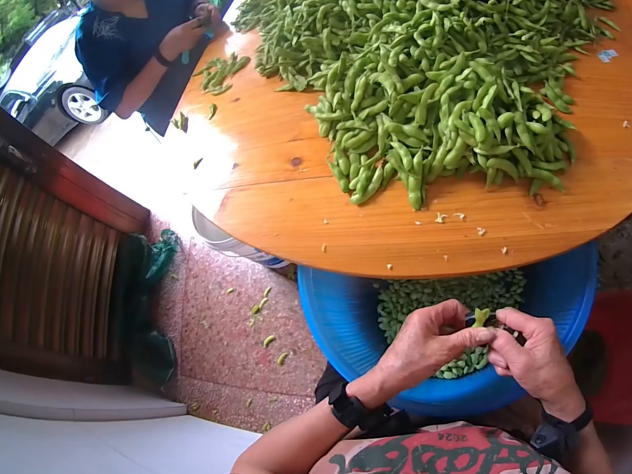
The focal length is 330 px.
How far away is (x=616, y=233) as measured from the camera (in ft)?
2.826

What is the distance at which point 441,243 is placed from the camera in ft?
1.160

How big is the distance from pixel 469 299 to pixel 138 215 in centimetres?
171.7

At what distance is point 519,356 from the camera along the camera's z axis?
0.848ft

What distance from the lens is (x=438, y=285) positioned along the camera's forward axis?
520 mm

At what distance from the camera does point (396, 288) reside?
54.5 centimetres

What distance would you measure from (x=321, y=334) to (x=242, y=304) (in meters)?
0.953

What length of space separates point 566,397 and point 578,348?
895mm

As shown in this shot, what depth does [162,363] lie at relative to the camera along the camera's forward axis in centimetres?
131.0

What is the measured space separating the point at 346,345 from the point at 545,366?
262 mm

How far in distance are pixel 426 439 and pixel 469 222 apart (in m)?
0.249

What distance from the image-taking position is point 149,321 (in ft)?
4.701

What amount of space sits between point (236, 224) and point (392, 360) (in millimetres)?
285

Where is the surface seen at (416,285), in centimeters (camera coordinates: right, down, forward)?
(16.8, 8.4, 53.4)

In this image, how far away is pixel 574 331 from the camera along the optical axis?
0.989 feet

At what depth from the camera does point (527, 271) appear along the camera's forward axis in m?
0.471

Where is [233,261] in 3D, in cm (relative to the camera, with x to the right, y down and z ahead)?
(-36.1, 10.6, 139.5)

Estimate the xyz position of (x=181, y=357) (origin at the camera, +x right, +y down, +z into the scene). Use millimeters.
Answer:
(-627, 544, 1335)
